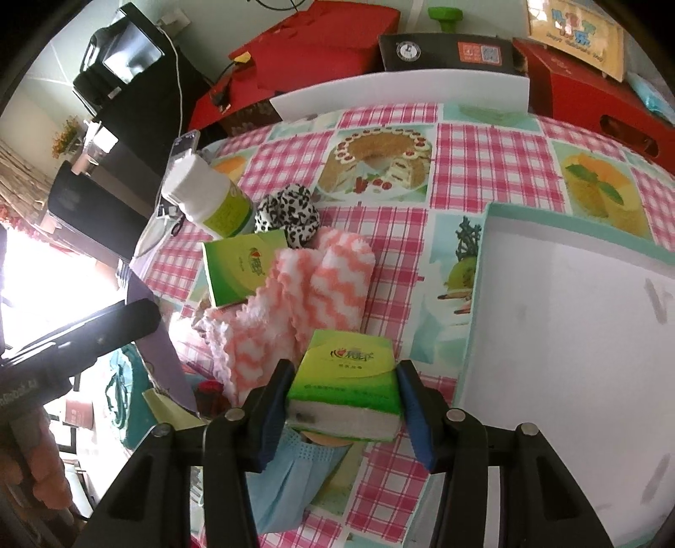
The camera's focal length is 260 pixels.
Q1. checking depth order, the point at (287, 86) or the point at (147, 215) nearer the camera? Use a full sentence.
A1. Looking at the point at (287, 86) and the point at (147, 215), the camera sits closer to the point at (287, 86).

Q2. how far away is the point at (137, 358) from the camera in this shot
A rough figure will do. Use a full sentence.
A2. Looking through the camera, the point at (137, 358) is about 146 millimeters away.

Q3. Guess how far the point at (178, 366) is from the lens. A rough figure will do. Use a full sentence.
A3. From the viewpoint of this photo, the point at (178, 366) is 120 millimeters away.

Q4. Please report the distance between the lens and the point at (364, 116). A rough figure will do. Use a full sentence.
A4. The point at (364, 116) lies at roughly 260 millimeters from the camera.

